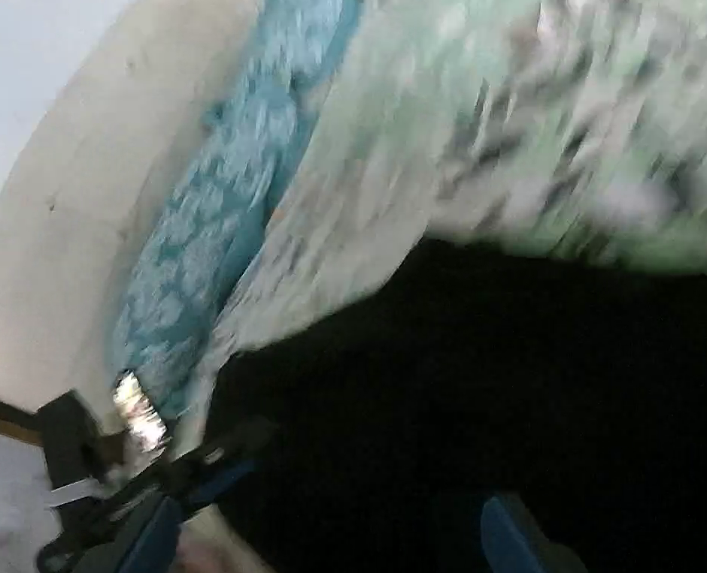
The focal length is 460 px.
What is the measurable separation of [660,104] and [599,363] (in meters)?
0.165

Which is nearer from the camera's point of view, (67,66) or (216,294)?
(216,294)

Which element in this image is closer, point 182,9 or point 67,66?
point 67,66

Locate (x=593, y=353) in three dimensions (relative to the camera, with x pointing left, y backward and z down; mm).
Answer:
(-94, -163, 22)

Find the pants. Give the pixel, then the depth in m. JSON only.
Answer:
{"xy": [583, 400], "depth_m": 0.158}

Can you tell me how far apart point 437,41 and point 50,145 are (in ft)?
2.937

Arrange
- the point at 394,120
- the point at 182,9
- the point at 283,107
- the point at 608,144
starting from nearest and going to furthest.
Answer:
the point at 608,144, the point at 394,120, the point at 283,107, the point at 182,9

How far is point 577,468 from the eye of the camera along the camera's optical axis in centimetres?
14.8

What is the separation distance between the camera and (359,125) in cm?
57.2

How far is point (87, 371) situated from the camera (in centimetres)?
85.1

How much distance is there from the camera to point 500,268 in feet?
0.739

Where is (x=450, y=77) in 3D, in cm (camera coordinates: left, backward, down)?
(-9.8, -42.8, -21.4)

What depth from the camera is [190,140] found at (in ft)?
3.441

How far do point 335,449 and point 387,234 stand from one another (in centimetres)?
19.4

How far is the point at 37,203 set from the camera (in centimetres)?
85.5

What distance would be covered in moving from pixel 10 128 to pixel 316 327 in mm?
1096

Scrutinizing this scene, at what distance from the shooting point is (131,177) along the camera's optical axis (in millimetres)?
957

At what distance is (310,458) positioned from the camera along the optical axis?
0.300 metres
